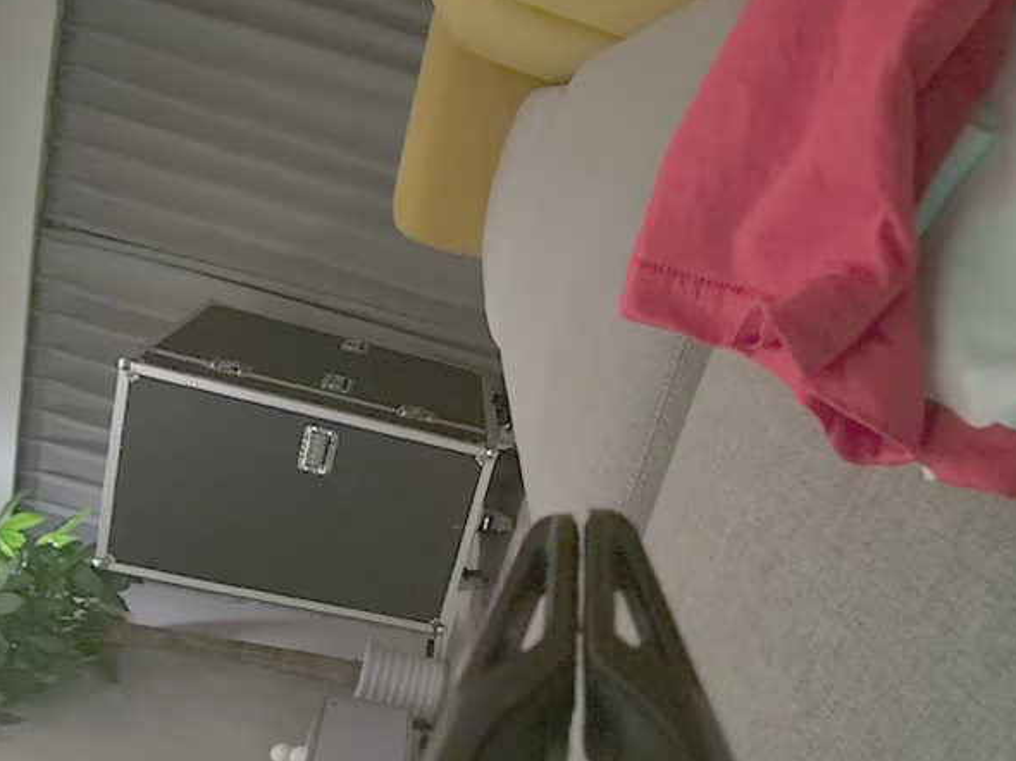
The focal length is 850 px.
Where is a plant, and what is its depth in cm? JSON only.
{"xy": [23, 601], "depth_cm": 299.0}
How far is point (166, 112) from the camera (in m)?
3.30
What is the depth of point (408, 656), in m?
3.60
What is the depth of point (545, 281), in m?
1.04
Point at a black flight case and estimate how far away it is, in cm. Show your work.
Position in the image: (297, 476)
Endpoints: (110, 427), (497, 503)
Apparent size = √((497 - 110)² + (503 - 427)²) = 394 px
Actual size ≈ 121.8 cm
Depth = focal length · actual size / apparent size = 850 · 121.8 / 394 = 262.8 cm
